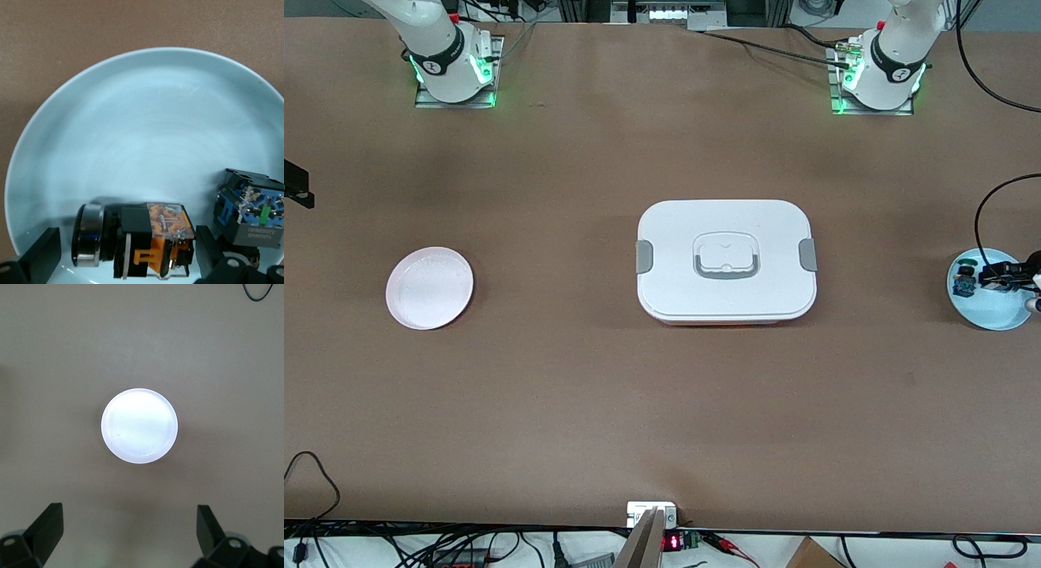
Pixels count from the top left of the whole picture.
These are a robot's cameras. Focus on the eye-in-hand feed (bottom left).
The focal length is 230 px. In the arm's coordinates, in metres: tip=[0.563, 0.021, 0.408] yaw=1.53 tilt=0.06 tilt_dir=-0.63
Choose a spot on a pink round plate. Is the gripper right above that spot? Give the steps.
Pink round plate: at (139, 426)
Going straight down, the gripper lands at: (146, 424)
Error right in the picture ≈ -0.017 m
Error up in the picture ≈ -0.005 m
Picture right, in the arm's axes = (cos(yaw), sin(yaw)) = (cos(1.53), sin(1.53)) = (0.041, 0.999)
Picture up, in the arm's axes = (-sin(yaw), cos(yaw)) = (-0.999, 0.041)
Move = error right × picture right + error up × picture up = -0.017 × (0.041, 0.999) + (-0.005) × (-0.999, 0.041) = (0.004, -0.017) m
New position = tip + move = (0.563, 0.021) + (0.004, -0.017) = (0.567, 0.004) m
Length of the move = √(0.004² + (-0.017)²) = 0.017 m
Lined up (within 0.02 m)? 0.017 < 0.02, so yes
